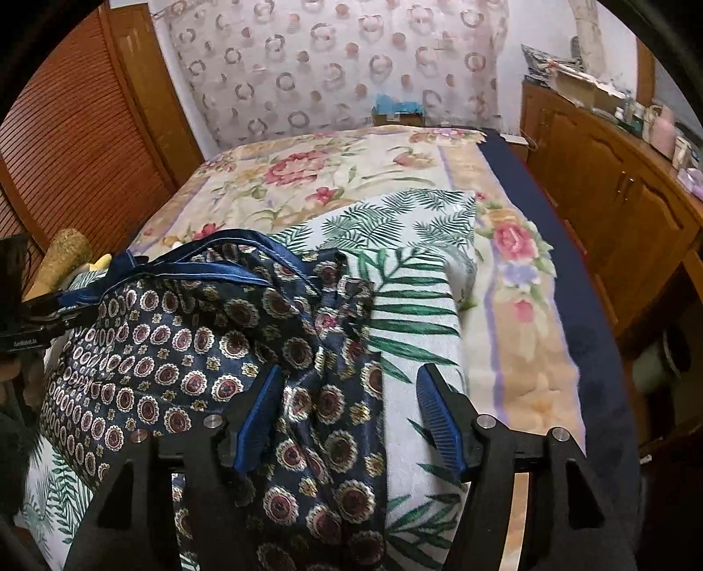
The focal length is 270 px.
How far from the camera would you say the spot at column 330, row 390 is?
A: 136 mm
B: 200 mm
A
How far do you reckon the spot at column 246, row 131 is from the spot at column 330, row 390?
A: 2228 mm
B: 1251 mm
A
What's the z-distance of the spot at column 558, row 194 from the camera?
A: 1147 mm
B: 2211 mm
A
